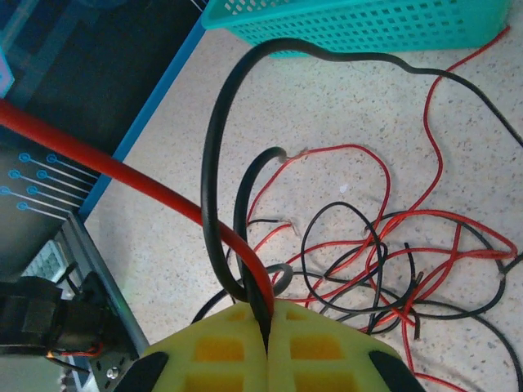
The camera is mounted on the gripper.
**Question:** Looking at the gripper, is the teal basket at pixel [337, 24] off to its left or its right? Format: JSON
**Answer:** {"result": "right"}

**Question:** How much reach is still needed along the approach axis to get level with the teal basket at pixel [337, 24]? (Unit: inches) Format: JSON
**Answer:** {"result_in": 11.6}

